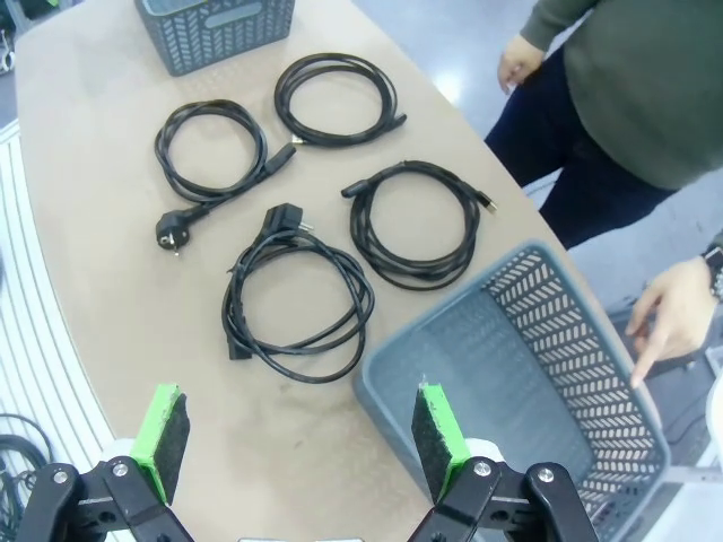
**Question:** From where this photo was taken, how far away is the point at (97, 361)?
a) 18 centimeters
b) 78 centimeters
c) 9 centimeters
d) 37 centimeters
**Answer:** d)

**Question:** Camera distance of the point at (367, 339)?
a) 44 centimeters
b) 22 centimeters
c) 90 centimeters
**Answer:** a)

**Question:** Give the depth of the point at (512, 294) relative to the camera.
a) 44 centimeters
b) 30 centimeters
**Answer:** a)

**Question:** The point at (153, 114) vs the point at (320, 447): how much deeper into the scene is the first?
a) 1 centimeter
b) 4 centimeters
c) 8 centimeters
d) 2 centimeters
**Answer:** c)

